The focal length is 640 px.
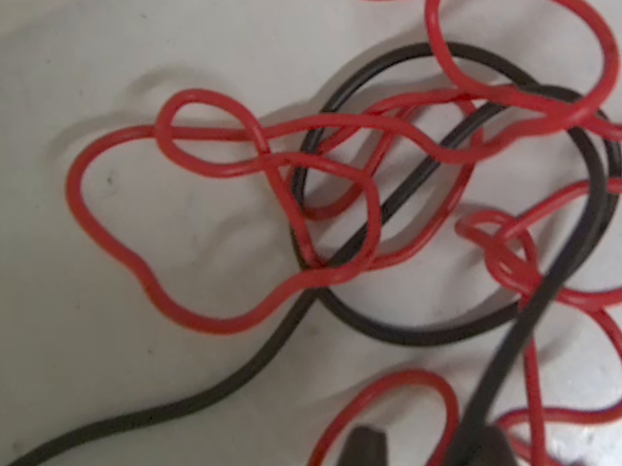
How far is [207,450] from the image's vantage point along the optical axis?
15.3 cm

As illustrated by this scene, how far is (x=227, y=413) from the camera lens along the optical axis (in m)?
0.152

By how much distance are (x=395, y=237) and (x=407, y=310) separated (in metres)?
0.015

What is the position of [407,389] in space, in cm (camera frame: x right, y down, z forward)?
(2.2, 3.1, 14.6)

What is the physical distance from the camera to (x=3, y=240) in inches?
6.17

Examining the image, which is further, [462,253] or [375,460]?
[462,253]

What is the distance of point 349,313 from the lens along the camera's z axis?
0.476ft

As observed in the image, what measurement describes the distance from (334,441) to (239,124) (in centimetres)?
6.8

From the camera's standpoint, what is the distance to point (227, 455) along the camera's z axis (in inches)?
6.01

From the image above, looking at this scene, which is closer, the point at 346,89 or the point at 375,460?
the point at 375,460

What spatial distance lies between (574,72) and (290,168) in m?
0.068

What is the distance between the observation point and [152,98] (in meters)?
0.150

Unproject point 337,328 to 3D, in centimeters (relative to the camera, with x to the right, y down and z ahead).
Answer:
(0.7, 1.9, 14.8)

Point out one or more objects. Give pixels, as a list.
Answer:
- black cable (603, 193)

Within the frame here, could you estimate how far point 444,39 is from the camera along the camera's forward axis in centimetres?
14.0

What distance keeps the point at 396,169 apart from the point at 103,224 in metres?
0.065

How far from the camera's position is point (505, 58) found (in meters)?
0.137

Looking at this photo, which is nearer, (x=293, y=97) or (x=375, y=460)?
(x=375, y=460)
